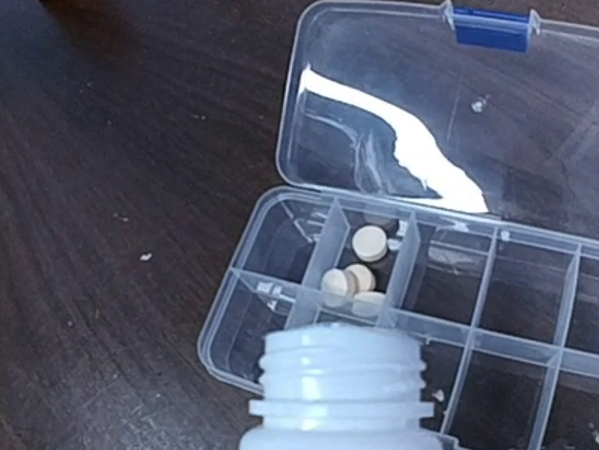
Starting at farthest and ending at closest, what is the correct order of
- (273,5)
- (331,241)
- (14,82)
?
1. (14,82)
2. (273,5)
3. (331,241)

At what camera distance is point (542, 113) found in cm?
14.4

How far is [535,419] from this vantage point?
125mm

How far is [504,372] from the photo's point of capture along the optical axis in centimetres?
13.3

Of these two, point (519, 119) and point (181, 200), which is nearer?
point (519, 119)

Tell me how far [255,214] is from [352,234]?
0.03 meters

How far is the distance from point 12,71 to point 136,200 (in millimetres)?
199

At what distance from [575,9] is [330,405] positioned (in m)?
0.21

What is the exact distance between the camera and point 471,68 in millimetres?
151

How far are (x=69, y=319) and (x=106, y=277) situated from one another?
0.02 m

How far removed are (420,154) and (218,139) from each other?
9.1 cm

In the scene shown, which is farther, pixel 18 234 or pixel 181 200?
pixel 18 234

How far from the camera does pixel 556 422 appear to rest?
0.12m

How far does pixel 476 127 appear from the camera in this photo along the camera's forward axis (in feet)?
0.50

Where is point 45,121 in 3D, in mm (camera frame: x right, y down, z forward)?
(-147, -60, 267)

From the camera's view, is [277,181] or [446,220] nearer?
[446,220]

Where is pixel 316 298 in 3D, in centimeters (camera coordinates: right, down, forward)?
(0.5, 2.2, 15.4)

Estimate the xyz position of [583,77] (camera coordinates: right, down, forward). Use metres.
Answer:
(0.086, -0.046, 0.135)

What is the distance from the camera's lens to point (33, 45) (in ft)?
1.06

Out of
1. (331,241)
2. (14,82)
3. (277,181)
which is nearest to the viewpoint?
(331,241)

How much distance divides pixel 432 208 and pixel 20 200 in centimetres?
20.6

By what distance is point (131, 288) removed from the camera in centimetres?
19.0

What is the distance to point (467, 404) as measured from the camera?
13.3 centimetres
